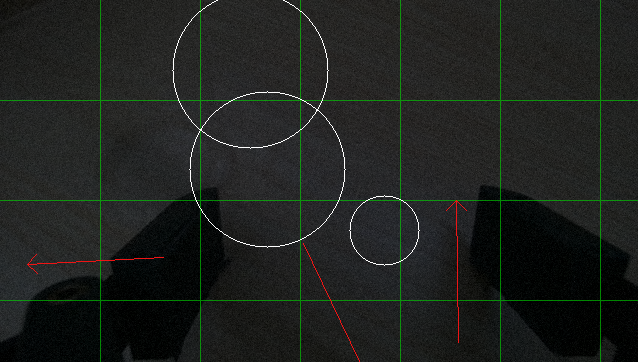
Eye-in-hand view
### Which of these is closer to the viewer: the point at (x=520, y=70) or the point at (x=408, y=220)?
The point at (x=408, y=220).

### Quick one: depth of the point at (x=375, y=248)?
10.4 cm from the camera.

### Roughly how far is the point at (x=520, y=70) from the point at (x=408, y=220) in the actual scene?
approx 9.2 cm

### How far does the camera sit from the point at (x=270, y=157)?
Approximately 12.0 cm.

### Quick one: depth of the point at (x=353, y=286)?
Maybe 9.8 cm.

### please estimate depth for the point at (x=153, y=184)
The depth is 11.4 cm.

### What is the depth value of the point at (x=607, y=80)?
13.9 cm, roughly.

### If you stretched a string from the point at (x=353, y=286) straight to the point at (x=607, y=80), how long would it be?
About 14.1 cm apart.

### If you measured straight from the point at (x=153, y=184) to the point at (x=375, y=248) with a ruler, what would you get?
My estimate is 7.9 cm.

